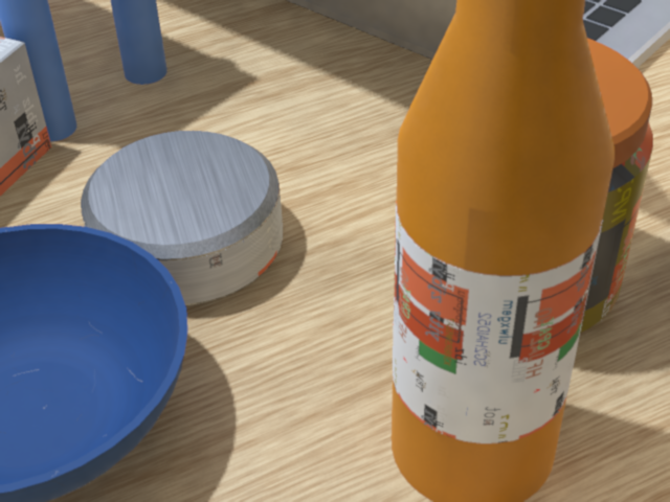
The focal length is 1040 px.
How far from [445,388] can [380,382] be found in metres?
0.09

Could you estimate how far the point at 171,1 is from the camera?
2.065 ft

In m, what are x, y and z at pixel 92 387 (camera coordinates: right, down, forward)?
(-0.094, 0.053, 0.403)

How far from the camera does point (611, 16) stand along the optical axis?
580mm

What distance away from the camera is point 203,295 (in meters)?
0.43

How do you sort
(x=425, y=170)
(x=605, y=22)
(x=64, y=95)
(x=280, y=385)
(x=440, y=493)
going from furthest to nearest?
(x=605, y=22), (x=64, y=95), (x=280, y=385), (x=440, y=493), (x=425, y=170)

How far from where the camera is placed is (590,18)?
579mm

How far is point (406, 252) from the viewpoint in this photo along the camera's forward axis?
0.991ft

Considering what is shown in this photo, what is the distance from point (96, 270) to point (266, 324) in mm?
72

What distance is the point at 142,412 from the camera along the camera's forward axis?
1.128 feet

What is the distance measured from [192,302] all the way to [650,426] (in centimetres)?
18.8

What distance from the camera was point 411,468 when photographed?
364mm

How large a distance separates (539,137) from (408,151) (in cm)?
3.8

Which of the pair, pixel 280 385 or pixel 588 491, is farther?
pixel 280 385

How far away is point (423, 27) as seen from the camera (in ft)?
1.80

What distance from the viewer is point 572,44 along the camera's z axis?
256 mm

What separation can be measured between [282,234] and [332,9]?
0.633 feet

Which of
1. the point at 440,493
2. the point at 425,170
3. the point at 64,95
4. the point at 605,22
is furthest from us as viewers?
the point at 605,22

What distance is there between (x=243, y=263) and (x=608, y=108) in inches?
6.27

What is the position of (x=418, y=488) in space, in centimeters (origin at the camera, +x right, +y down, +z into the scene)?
(2.9, 8.4, 36.8)

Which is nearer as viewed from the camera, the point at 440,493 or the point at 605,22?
the point at 440,493

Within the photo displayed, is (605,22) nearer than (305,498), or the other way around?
(305,498)

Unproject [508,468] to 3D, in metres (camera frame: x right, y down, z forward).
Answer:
(0.058, 0.072, 0.346)
